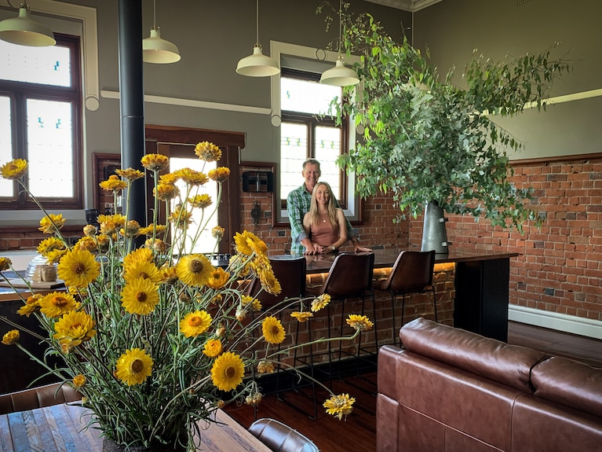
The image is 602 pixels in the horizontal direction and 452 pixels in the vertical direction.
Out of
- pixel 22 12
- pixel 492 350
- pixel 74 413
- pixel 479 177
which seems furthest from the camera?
pixel 479 177

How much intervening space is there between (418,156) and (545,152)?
217 centimetres

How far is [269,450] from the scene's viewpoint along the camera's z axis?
4.22ft

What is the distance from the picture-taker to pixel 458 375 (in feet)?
6.24

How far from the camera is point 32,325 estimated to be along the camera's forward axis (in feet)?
8.58

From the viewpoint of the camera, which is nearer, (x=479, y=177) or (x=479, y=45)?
(x=479, y=177)

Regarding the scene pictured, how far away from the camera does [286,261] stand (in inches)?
125

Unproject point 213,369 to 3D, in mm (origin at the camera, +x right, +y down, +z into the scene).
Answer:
(-131, 213, 749)

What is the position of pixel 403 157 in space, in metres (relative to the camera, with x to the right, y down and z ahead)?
(0.89, -0.59, 4.40)

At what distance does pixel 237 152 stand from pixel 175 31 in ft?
4.82

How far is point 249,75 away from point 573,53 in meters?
3.50

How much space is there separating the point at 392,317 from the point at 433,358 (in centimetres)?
230

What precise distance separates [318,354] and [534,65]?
389cm

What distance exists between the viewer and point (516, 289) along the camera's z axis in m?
6.00

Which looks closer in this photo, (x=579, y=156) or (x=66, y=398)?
(x=66, y=398)

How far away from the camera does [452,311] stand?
15.4 feet

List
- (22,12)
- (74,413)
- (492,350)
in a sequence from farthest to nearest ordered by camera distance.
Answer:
(22,12)
(492,350)
(74,413)

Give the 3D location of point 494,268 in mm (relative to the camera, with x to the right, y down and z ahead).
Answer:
(1747, 384, 4601)

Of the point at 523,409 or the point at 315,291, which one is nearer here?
the point at 523,409

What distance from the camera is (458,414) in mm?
1869

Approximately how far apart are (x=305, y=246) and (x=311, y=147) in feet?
9.10

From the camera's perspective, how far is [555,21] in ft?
18.2

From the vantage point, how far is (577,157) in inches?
211
